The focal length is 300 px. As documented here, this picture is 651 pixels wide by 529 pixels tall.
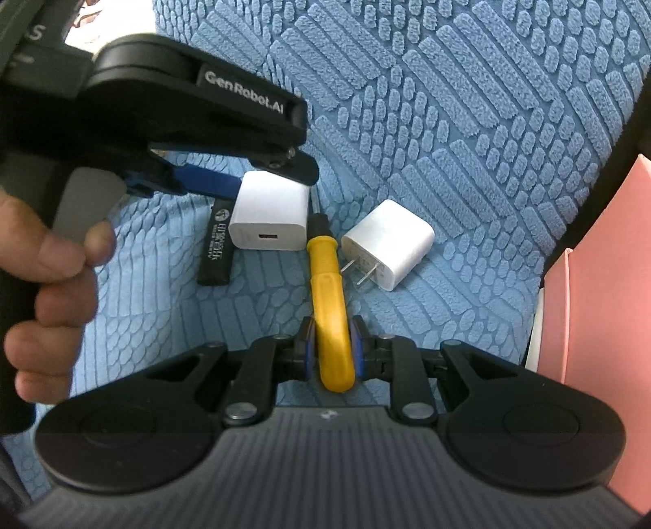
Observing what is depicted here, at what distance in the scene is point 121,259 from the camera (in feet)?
0.703

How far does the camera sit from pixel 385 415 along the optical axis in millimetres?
56

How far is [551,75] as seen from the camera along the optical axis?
0.100 metres

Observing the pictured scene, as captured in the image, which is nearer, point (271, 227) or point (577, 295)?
point (577, 295)

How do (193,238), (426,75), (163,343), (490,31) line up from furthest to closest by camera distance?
(193,238), (163,343), (426,75), (490,31)

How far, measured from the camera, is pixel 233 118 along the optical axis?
3.50 inches

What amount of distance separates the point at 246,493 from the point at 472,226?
19.4 centimetres

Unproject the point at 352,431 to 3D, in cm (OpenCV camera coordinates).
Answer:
(0.4, 3.4, 5.2)

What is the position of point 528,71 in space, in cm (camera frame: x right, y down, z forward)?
(10.1, -9.6, 10.7)

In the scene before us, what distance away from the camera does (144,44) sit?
0.177 feet

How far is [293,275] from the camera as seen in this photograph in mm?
195

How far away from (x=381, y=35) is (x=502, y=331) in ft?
0.641

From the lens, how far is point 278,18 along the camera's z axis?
0.151 m

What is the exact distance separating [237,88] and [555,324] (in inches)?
7.65

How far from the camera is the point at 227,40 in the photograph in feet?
0.586

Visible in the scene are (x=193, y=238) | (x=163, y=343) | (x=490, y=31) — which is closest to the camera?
(x=490, y=31)

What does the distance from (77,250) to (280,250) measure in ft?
0.458

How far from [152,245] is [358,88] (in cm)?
20.1

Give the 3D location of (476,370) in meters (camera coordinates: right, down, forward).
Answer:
(0.042, 0.033, 0.077)

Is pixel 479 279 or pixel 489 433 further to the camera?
pixel 479 279

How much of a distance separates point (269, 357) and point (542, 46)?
0.598 ft

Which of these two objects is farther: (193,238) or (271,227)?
(193,238)

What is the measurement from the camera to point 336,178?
8.72 inches
